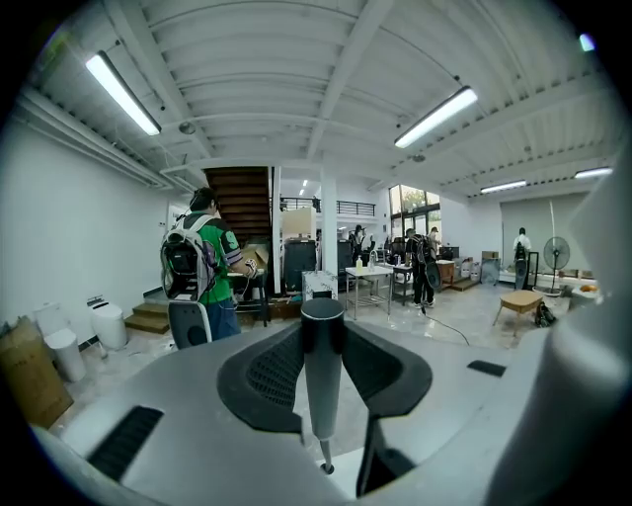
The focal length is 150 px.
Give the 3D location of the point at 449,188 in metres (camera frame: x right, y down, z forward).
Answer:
(3.635, -1.748, 3.227)

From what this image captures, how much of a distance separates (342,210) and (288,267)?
3.66m

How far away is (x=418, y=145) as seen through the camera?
77.47 inches

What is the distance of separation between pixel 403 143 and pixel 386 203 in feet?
14.58

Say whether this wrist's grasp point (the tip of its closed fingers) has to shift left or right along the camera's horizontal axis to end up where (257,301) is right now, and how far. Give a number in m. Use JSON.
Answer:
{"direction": "left", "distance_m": 1.021}

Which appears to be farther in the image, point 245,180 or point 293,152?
point 245,180

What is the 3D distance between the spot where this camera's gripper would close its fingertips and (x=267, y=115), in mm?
2001

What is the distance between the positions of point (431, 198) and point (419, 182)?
3182mm

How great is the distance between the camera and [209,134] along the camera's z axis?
1.58m

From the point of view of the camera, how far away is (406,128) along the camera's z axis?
161.8 cm

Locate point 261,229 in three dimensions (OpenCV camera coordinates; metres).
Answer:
(-1.619, -0.570, 3.921)

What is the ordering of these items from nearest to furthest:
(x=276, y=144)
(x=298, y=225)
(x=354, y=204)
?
(x=276, y=144) < (x=298, y=225) < (x=354, y=204)

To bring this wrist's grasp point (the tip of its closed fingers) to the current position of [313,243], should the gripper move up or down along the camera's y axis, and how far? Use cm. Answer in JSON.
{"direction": "up", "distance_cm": 17.9}

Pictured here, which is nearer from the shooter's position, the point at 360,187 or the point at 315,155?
the point at 315,155

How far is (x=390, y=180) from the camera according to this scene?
296.6 centimetres

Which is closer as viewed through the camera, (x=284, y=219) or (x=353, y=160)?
(x=353, y=160)

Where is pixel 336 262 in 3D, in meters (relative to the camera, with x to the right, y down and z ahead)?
(0.274, 0.203, 2.517)

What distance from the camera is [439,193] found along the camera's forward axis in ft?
11.19

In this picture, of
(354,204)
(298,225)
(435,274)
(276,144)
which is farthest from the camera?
(354,204)

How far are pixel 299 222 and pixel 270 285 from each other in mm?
1894

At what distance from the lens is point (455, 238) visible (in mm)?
4531

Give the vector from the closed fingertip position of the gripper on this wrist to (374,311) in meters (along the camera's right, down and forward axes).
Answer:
(0.996, 1.078, 2.436)

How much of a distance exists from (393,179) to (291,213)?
269.3 centimetres

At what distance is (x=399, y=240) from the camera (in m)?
4.27

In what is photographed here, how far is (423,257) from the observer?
7.839ft

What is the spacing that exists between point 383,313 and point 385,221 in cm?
438.0

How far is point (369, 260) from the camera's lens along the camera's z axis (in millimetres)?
2676
